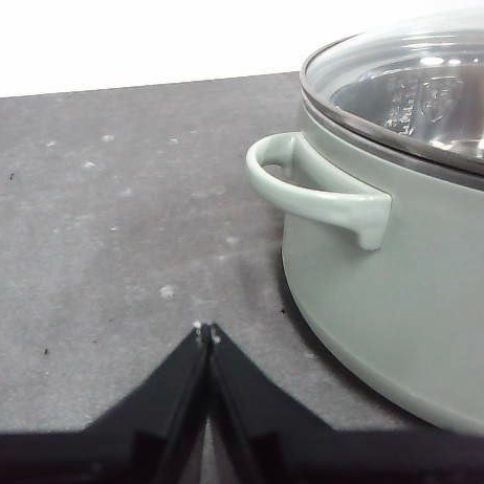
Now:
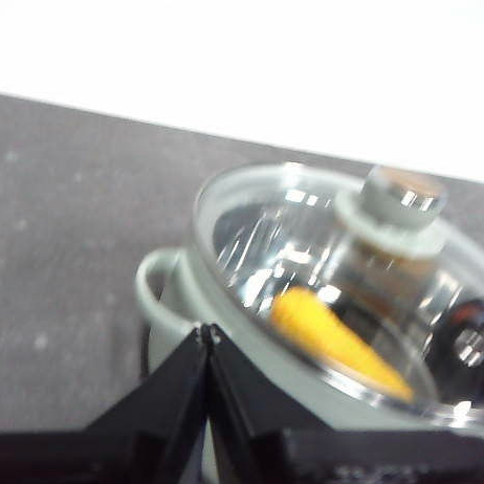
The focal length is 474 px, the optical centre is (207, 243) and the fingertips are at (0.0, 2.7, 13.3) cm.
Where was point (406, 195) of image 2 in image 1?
out of view
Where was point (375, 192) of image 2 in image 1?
out of view
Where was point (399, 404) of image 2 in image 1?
out of view
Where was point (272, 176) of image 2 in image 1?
[393, 34]
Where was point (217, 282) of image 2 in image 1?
[356, 130]
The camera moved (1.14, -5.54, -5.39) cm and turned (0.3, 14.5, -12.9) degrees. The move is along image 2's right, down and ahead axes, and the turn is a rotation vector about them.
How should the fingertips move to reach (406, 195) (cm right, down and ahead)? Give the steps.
Match in image 1: out of view, so can't triangulate
Depth by eye ≈ 26.9 cm
Right of the camera = (x − centre x) × depth / focal length = (406 − 207) × 26.9 / 474 = 11.3 cm
Down from the camera = (y − centre y) × depth / focal length = (195 − 243) × 26.9 / 474 = -2.7 cm
Offset = (right, down, depth) − fingertips = (11.3, -2.7, 26.9) − (0.0, 2.7, 13.3) = (11.3, -5.4, 13.6) cm
Would the fingertips close on that exact spot? no
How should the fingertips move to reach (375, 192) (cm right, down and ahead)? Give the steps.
Match in image 1: out of view, so can't triangulate
Depth by eye ≈ 28.3 cm
Right of the camera = (x − centre x) × depth / focal length = (375 − 207) × 28.3 / 474 = 10.0 cm
Down from the camera = (y − centre y) × depth / focal length = (192 − 243) × 28.3 / 474 = -3.0 cm
Offset = (right, down, depth) − fingertips = (10.0, -3.0, 28.3) − (0.0, 2.7, 13.3) = (10.0, -5.7, 15.0) cm
Would the fingertips close on that exact spot? no
